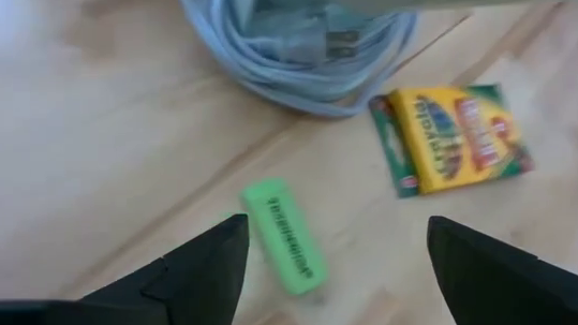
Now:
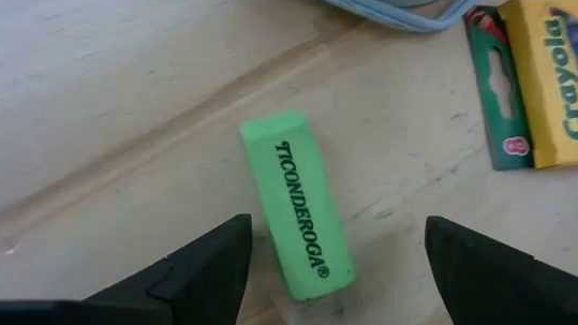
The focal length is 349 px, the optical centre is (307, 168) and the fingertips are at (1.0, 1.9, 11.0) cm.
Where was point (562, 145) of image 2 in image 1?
[434, 177]
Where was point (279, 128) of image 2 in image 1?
[269, 190]
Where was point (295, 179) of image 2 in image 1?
[283, 220]
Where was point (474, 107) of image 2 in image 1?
[382, 161]
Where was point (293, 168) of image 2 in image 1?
[281, 214]
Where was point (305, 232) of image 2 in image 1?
[294, 252]
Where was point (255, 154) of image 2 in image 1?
[257, 208]
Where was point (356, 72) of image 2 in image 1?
[307, 148]
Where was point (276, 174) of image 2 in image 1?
[270, 218]
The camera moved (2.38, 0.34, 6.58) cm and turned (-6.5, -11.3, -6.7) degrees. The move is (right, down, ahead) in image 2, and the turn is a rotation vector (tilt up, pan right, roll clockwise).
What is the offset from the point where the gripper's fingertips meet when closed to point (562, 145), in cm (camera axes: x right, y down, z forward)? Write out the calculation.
Same point in image 1: (434, 177)
Lens distortion: small
With the camera's turn undone = (434, 177) rotated by (6.5, 11.3, 6.7) degrees = (519, 157)
Parallax in x = 519 - 562 = -43 px
Pixels from centre = 519 - 307 = 212 px
Depth = (focal length * move right - pixels from centre * move ahead) / parallax = (349 * 2.38 - 212 * 6.58) / (-43) = (830.62 - 1394.96) / (-43) = -564.34 / (-43) = 13.1 cm
Right of the camera = (x - centre x) * depth / focal length = (562 - 307) * 13.1 / 349 = 9.6 cm
Down from the camera = (y - centre y) * depth / focal length = (145 - 168) * 13.1 / 349 = -0.9 cm
From the fingertips = (right, down, depth) - fingertips = (9.6, -0.9, 13.1) - (1.0, 1.9, 11.0) = (8.6, -2.8, 2.1) cm
Is that point where the fingertips would close? no
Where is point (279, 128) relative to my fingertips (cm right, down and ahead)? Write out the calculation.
Same point in image 1: (269, 190)
Lens distortion: small
With the camera's turn undone = (269, 190) rotated by (6.5, 11.3, 6.7) degrees = (338, 150)
Parallax in x = 338 - 279 = 59 px
Pixels from centre = 338 - 307 = 31 px
Depth = (focal length * move right - pixels from centre * move ahead) / parallax = (349 * 2.38 - 31 * 6.58) / 59 = (830.62 - 203.98) / 59 = 626.64 / 59 = 10.6 cm
Right of the camera = (x - centre x) * depth / focal length = (279 - 307) * 10.6 / 349 = -0.9 cm
Down from the camera = (y - centre y) * depth / focal length = (128 - 168) * 10.6 / 349 = -1.2 cm
From the fingertips = (right, down, depth) - fingertips = (-0.9, -1.2, 10.6) - (1.0, 1.9, 11.0) = (-1.9, -3.1, -0.4) cm
Is that point where the fingertips would close? no
